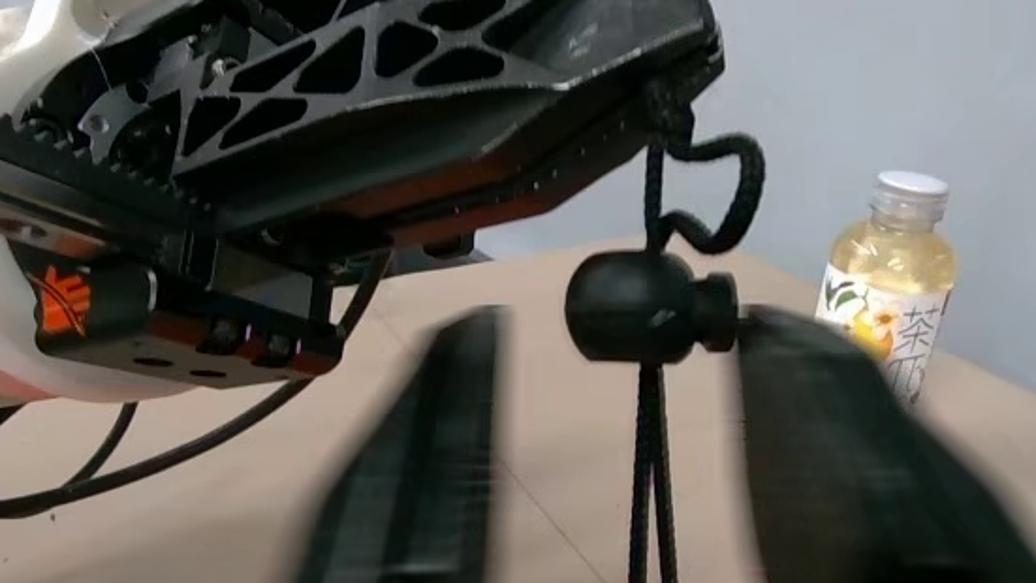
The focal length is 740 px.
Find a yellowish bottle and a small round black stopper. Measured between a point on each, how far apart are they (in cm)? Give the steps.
Yellowish bottle: pixel (892, 271), depth ≈ 40.3 cm
Small round black stopper: pixel (638, 309), depth ≈ 9.1 cm
Offset in the image plane ≈ 17.7 cm
Depth offset = 40.3 − 9.1 = 31.2 cm
Straight-line distance = √(offset in the image plane² + depth offset²) = √(17.7² + 31.2²) = 35.9 cm
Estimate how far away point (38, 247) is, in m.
0.110
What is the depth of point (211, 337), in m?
0.113
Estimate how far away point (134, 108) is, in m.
0.119
